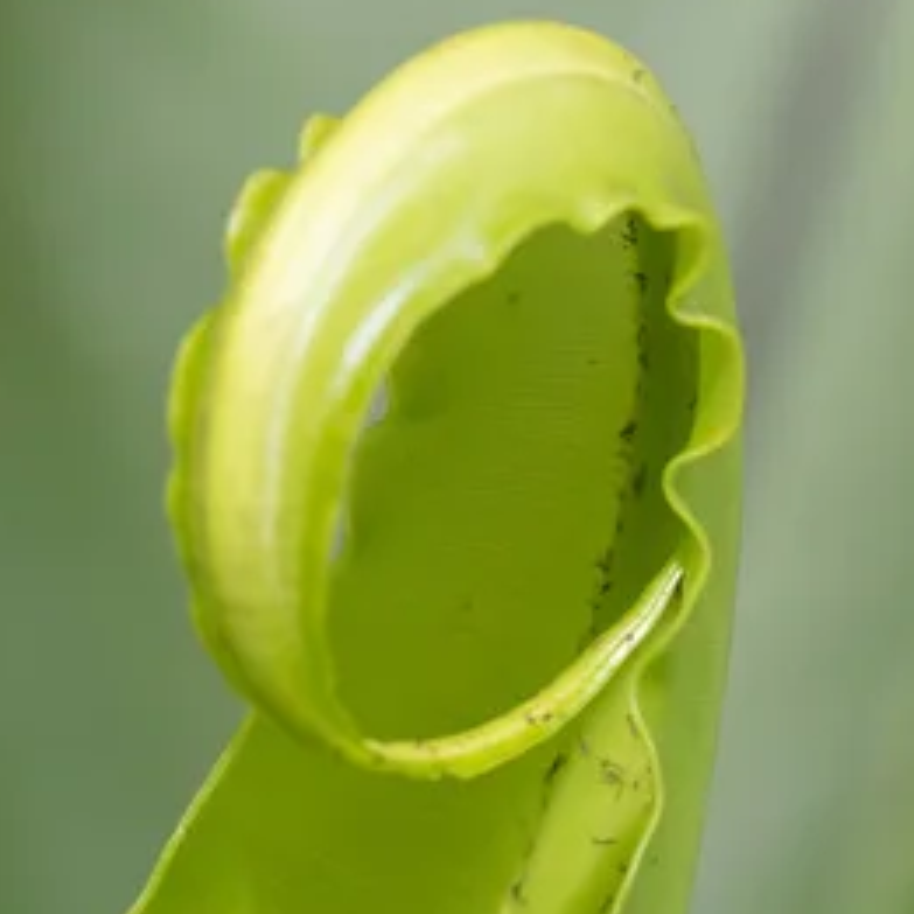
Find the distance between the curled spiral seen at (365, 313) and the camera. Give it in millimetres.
The camera is 176mm from the curled spiral seen at (365, 313).
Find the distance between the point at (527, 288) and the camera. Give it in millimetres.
The camera is 203mm from the point at (527, 288).
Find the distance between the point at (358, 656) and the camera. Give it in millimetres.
The camera is 215mm from the point at (358, 656).
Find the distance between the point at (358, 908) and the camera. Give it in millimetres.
The camera is 212mm from the point at (358, 908).
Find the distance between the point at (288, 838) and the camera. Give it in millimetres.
The camera is 210mm from the point at (288, 838).
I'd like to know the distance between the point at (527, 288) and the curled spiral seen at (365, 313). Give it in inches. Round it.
It's about 1in.
